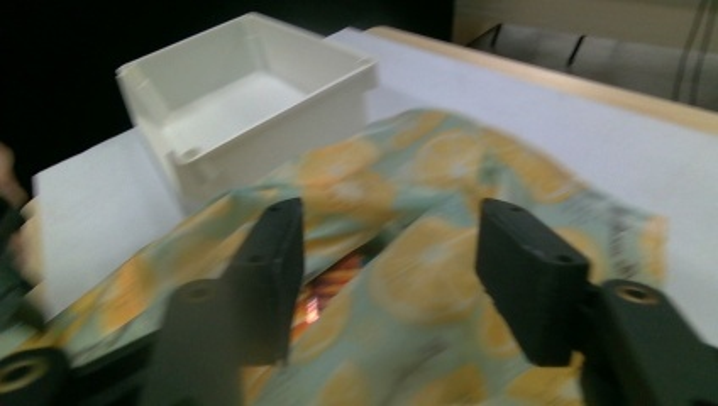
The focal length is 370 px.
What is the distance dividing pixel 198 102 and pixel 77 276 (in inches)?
11.51

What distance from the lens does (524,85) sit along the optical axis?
0.403 metres

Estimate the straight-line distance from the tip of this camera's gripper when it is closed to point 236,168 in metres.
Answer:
0.220

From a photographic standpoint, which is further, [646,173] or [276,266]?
[646,173]

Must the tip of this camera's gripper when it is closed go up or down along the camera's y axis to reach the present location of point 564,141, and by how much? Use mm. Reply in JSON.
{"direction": "up", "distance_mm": 61}

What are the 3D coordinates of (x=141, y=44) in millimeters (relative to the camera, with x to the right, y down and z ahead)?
(-444, -323, 748)

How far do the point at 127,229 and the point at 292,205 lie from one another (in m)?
0.325

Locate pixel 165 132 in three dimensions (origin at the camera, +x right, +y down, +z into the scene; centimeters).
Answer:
(-25.4, -9.2, 48.2)

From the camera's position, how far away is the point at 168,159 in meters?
0.283

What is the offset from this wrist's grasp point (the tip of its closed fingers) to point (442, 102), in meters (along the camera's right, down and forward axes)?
(0.085, -0.118, 0.296)

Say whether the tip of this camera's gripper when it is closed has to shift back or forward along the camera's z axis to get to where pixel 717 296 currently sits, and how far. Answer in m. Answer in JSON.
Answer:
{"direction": "forward", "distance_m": 0.099}

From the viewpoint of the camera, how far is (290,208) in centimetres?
9.9

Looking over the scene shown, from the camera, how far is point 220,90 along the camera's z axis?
538 millimetres

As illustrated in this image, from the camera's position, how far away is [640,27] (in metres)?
1.138

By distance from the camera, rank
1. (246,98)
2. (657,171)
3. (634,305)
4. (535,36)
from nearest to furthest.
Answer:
1. (634,305)
2. (657,171)
3. (246,98)
4. (535,36)

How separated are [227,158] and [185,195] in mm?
46

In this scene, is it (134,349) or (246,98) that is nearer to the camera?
(134,349)

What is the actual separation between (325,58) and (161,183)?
0.223 m

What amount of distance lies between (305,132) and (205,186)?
0.317 ft

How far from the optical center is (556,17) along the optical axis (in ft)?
4.293

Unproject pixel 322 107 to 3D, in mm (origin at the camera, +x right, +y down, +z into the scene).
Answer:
(-32, -84, 325)

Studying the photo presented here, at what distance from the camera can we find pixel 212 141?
1.453 ft

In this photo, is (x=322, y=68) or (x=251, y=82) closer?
(x=322, y=68)

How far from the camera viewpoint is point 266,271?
7.0 cm

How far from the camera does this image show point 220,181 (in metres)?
0.297

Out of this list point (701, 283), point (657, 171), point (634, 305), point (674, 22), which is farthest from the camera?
point (674, 22)

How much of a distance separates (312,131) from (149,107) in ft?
0.911
